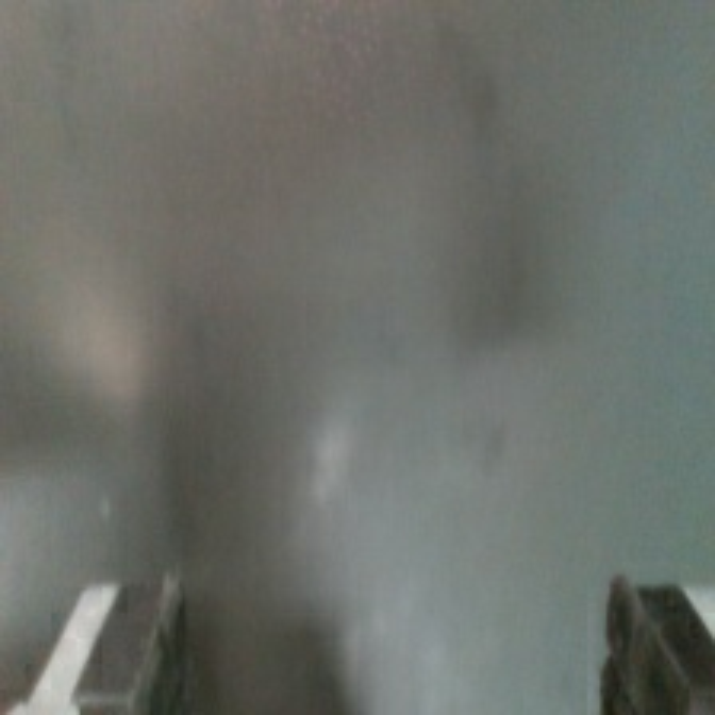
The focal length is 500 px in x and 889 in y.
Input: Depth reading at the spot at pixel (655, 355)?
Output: 4.7 inches or so.
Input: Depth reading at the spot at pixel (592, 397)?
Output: 4.5 inches or so.
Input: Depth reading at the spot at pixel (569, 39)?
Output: 3.8 inches or so.
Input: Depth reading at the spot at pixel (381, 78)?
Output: 3.5 inches or so.
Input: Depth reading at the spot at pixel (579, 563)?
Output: 4.9 inches or so.
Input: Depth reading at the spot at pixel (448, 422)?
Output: 4.2 inches or so.
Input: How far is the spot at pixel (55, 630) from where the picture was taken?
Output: Approximately 3.6 inches.
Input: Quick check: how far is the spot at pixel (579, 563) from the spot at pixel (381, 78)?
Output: Looks like 3.3 inches.
